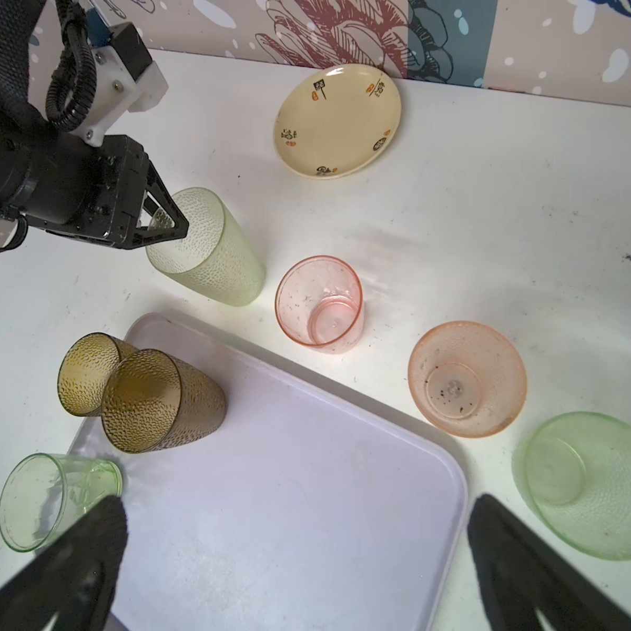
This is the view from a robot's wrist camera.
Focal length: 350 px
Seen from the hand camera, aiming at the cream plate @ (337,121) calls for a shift up.
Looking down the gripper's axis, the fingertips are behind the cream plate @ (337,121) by 0.420 metres.
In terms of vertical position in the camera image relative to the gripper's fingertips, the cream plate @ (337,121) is further up.
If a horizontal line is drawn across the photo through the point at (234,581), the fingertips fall above it.
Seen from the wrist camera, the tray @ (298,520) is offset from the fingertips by 0.001 metres to the left.
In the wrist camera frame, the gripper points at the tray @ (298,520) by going down.
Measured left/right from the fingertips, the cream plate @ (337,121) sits 0.044 metres to the right.
